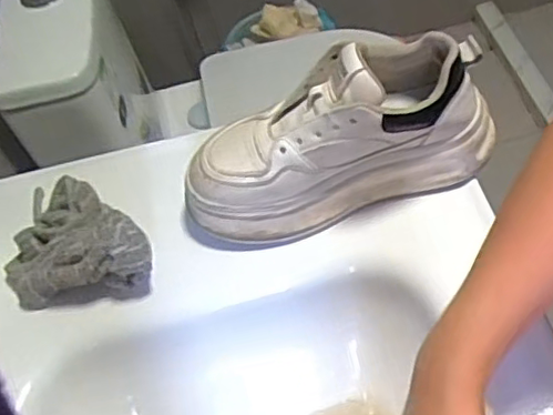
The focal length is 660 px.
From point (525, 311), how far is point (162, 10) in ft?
4.247

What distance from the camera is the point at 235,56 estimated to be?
118.9cm

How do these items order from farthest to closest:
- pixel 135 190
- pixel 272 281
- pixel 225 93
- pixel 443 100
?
pixel 225 93, pixel 135 190, pixel 272 281, pixel 443 100

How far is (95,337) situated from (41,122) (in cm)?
41.7

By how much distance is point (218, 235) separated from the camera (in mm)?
550

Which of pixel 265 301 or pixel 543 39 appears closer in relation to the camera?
pixel 265 301

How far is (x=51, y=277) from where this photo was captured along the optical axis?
52.2 cm

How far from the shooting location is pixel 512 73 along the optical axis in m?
1.607

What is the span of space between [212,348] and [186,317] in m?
0.034

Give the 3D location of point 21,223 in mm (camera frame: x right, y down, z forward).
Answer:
(-219, 14, 619)

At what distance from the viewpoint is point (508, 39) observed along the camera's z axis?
1.599 meters

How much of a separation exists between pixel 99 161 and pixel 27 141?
0.335 meters

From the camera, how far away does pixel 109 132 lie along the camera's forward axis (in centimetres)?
92.2

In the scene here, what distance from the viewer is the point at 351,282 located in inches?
21.46

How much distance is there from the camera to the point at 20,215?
62.1 centimetres

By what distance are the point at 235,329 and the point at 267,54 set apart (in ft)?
2.468

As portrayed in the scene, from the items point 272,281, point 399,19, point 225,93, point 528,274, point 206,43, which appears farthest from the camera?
point 399,19

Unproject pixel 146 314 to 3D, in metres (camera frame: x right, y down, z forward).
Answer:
(-0.100, 0.084, 0.543)

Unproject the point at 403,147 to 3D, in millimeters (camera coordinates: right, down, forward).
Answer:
(100, -48, 512)

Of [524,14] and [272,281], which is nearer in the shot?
[272,281]

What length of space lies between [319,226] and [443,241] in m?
0.107

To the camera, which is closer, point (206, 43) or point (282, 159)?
point (282, 159)

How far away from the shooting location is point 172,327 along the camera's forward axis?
54.2cm
